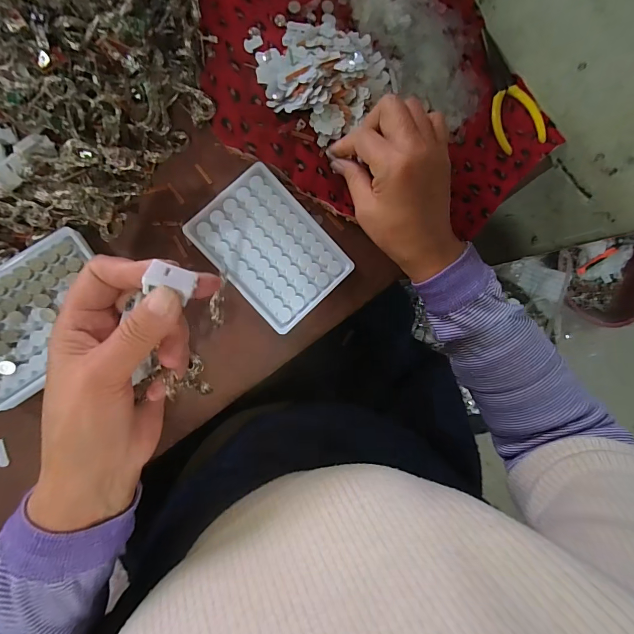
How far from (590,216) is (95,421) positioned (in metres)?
0.495

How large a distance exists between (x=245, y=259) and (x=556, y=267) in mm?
1128

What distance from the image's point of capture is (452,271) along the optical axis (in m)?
0.291

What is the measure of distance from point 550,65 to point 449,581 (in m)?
0.424

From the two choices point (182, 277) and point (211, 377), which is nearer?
point (182, 277)

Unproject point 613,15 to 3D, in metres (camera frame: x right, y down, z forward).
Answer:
(0.224, -0.228, 0.264)

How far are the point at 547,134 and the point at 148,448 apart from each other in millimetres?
454

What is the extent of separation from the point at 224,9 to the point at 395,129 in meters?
0.199

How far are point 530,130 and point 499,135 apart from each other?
34 mm

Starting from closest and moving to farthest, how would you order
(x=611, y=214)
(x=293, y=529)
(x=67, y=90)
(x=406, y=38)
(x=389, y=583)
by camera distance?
(x=389, y=583) < (x=293, y=529) < (x=67, y=90) < (x=406, y=38) < (x=611, y=214)

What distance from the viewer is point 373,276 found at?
344mm

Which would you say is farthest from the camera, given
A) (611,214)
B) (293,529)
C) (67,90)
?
(611,214)

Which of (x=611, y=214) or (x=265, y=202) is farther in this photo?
(x=611, y=214)

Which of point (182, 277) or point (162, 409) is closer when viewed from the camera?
point (182, 277)

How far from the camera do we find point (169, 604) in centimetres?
22.1

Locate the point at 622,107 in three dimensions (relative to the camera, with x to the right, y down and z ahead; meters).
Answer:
(0.260, -0.179, 0.298)

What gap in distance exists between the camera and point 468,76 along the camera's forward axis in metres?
0.348

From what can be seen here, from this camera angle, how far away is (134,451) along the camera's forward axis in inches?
8.81

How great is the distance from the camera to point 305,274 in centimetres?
33.0

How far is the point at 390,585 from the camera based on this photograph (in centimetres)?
19.3

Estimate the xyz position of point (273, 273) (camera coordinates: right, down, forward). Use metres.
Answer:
(-0.040, -0.040, 0.327)

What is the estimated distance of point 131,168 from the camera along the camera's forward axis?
1.002 feet

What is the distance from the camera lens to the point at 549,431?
31.2cm
